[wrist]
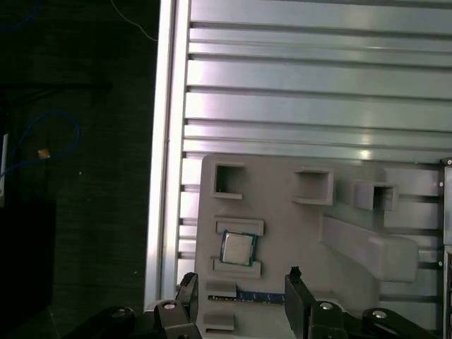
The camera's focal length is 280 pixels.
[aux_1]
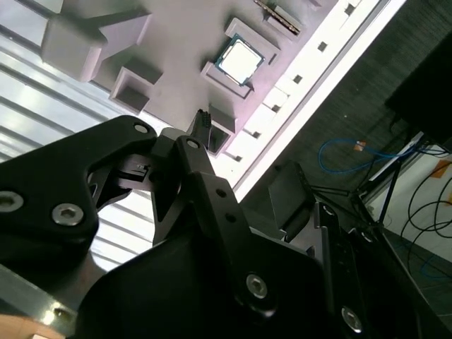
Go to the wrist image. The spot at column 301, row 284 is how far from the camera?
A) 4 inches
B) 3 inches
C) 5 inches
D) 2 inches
C
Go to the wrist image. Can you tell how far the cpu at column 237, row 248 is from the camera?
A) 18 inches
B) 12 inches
B
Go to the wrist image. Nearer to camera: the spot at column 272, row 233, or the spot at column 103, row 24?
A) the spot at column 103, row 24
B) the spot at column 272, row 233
B
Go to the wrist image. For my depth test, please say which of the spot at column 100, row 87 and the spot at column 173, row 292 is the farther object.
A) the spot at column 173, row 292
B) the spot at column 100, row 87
B
